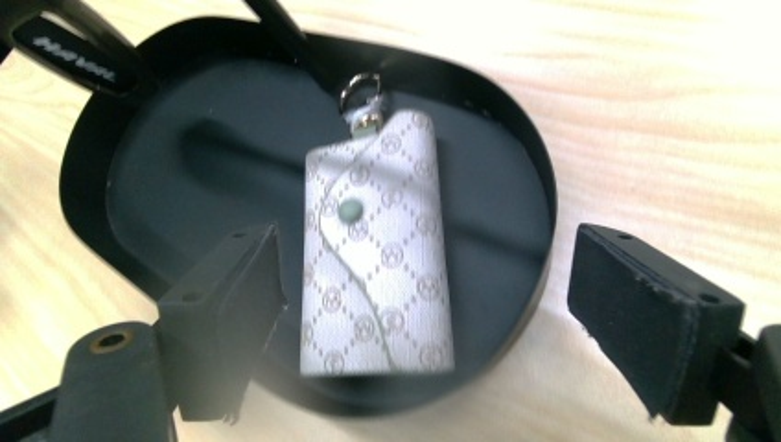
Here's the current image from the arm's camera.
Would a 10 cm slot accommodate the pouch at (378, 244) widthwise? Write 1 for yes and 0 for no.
1
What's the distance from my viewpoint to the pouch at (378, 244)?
15.4 cm
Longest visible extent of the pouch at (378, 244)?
10.2 cm
